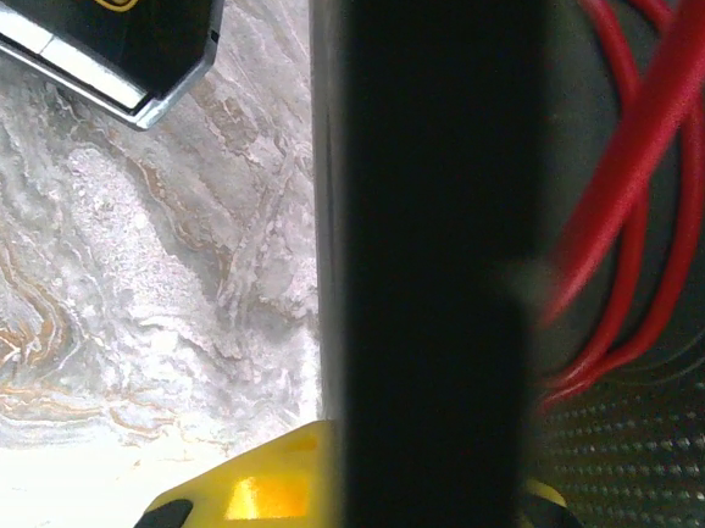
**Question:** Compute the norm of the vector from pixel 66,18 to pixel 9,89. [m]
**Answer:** about 0.057 m

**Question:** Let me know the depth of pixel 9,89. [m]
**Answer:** about 0.259 m

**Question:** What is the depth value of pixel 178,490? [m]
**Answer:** about 0.064 m

